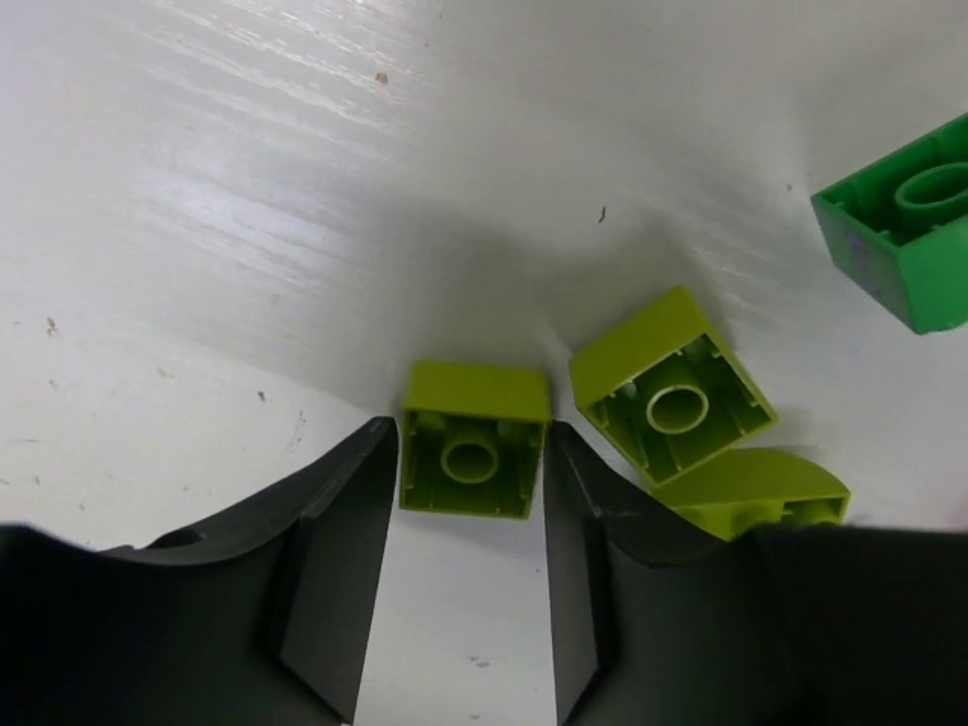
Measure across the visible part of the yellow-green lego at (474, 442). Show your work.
Actual size ≈ 3.5 cm
Edge pixels: (468, 513), (481, 367)
Apparent size = sqrt((481 - 468)^2 + (513 - 367)^2) = 147 px
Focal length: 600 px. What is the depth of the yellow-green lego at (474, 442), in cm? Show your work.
Distance from the camera = focal length * actual size / apparent size = 600 * 3.5 / 147 = 14.3 cm
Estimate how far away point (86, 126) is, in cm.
11.7
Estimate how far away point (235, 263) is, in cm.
13.2
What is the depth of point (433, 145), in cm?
11.8
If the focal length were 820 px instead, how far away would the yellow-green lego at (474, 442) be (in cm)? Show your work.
Distance from the camera = focal length * actual size / apparent size = 820 * 3.5 / 147 = 19.5 cm
